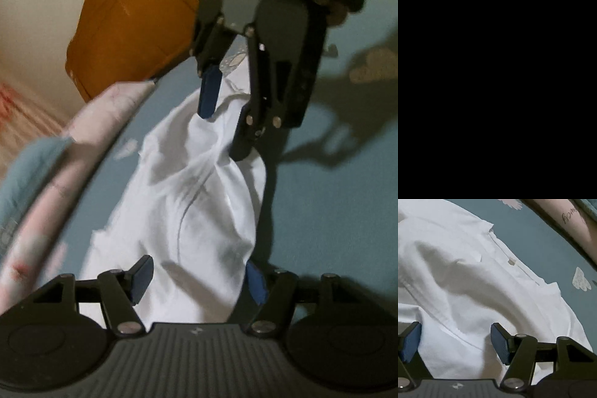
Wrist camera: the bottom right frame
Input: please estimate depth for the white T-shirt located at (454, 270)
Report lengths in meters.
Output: 0.149 m.
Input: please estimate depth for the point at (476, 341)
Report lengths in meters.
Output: 0.151 m.
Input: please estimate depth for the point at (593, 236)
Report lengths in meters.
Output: 0.642 m.
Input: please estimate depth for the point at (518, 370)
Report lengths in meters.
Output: 0.070 m.
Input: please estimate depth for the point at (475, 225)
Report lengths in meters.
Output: 0.363 m.
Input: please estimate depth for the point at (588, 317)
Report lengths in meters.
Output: 0.410 m.
